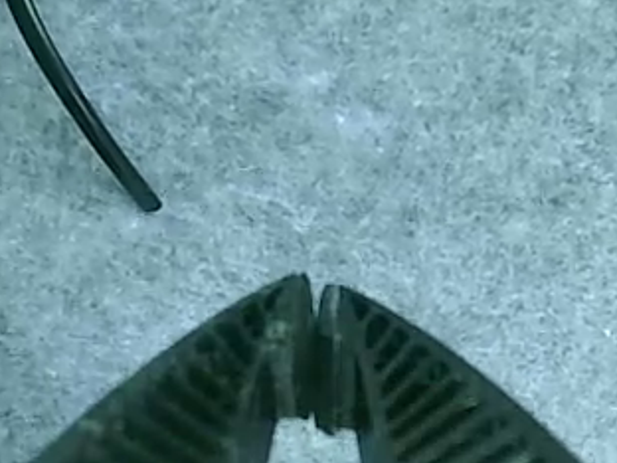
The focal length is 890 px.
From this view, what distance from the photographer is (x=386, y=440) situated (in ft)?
0.324

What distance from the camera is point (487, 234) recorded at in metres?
0.220

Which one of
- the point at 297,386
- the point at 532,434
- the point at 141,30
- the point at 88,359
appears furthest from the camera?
the point at 88,359

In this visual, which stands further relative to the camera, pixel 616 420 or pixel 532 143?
pixel 616 420

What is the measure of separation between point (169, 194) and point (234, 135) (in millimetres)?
21

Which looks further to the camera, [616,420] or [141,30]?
[616,420]

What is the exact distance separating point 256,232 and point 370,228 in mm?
28

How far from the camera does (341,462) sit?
0.787 ft

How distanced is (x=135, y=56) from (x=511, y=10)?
88 mm

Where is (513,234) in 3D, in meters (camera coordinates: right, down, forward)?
(0.051, 0.001, 0.220)

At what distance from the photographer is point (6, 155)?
0.212m

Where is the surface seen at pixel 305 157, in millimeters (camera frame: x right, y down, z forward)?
(-1, -18, 213)

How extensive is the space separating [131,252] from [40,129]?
3.6 centimetres

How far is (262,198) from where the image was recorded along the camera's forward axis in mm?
216

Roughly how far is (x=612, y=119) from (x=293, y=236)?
8.3cm

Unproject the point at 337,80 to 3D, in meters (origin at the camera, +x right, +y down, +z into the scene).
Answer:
(0.007, -0.035, 0.207)

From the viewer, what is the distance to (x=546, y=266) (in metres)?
0.223

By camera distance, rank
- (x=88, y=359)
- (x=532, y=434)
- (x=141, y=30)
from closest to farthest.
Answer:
(x=532, y=434) → (x=141, y=30) → (x=88, y=359)

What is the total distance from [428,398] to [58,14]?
0.451 feet

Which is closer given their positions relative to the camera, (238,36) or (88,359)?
(238,36)

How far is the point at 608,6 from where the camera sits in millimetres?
202

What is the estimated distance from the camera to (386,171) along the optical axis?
214 millimetres

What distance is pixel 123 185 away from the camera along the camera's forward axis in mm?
212
